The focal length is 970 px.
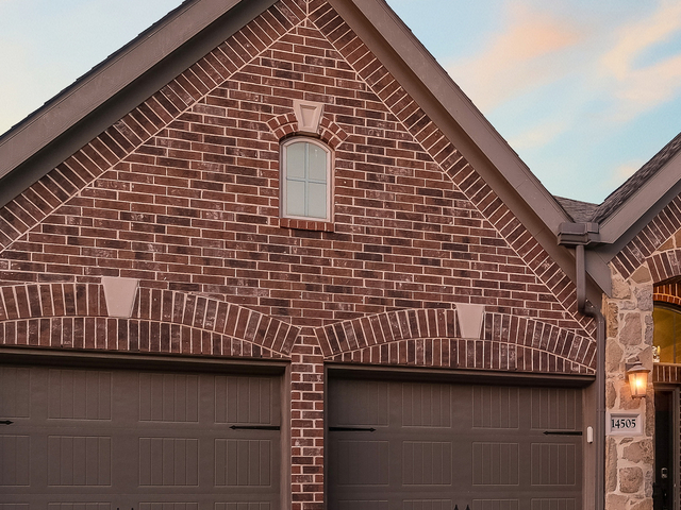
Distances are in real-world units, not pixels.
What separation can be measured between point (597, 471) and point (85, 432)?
5174 mm

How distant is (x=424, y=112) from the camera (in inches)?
416

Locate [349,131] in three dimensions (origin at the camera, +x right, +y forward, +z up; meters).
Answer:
(0.13, 10.39, 1.29)

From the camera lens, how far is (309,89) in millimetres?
10398

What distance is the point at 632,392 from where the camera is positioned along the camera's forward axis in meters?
10.3

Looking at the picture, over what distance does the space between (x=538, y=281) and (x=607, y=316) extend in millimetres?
882

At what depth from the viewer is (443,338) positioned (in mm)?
10189

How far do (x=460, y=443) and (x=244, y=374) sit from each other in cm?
236

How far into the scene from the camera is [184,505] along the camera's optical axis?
32.4ft

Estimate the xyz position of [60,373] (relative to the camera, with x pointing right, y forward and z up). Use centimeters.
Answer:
(-257, 993, -114)

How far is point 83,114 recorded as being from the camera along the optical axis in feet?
32.1

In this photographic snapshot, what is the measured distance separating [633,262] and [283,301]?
3.89 meters

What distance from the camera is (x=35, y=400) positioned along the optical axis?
9.87m

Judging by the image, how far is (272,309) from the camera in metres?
9.95

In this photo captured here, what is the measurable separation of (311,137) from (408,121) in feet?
3.42

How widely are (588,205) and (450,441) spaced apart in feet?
14.5

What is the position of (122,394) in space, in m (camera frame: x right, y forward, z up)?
(-2.02, 9.95, -1.36)

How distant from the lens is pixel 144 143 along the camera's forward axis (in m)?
10.0
